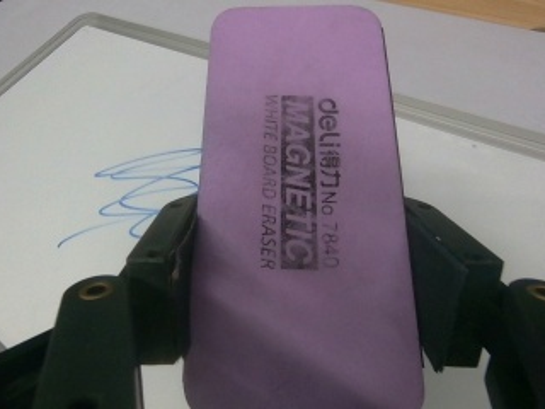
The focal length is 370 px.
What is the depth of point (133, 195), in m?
0.236
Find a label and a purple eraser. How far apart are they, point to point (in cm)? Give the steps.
Label: pixel (302, 135), depth ≈ 9.0 cm
Purple eraser: pixel (305, 339), depth ≈ 7.8 cm
Offset in the image plane ≈ 4.5 cm
Depth offset = 9.0 - 7.8 = 1.2 cm
Total distance = √(offset in the image plane² + depth offset²) = √(4.5² + 1.2²) = 4.7 cm
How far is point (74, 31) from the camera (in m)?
0.346
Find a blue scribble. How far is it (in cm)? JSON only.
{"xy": [162, 174], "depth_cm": 23.9}
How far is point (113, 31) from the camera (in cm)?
33.5
